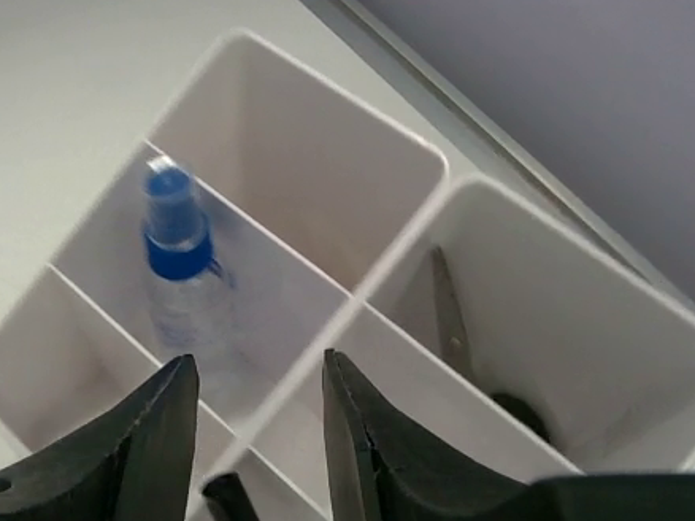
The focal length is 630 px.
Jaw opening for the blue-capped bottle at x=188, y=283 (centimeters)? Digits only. 2.6
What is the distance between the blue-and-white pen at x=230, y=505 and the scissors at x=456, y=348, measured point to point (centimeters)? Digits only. 10.4
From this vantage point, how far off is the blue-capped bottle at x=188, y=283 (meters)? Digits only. 0.214
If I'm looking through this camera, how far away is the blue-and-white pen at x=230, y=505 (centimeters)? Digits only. 18.0
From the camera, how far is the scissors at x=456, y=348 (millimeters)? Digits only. 234
